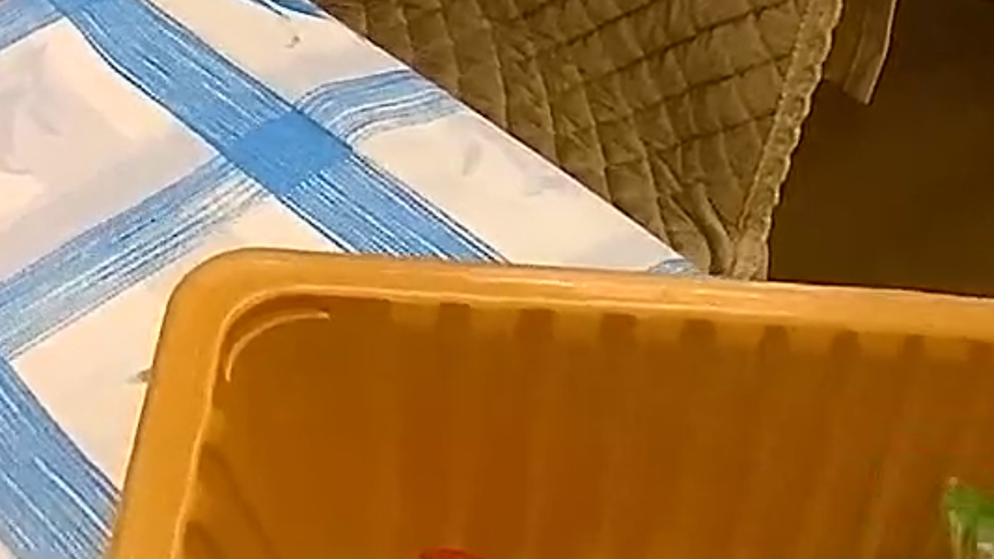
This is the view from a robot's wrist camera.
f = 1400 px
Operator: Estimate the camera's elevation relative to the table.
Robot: Approx. 25.5 centimeters.
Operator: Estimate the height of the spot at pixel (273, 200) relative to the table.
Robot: Approx. 0.0 centimeters.
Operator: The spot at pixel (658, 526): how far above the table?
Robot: Approx. 1.7 centimeters.
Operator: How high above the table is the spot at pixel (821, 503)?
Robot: Approx. 2.6 centimeters.
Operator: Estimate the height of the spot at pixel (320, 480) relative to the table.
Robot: Approx. 2.9 centimeters.
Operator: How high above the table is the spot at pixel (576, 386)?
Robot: Approx. 5.1 centimeters.
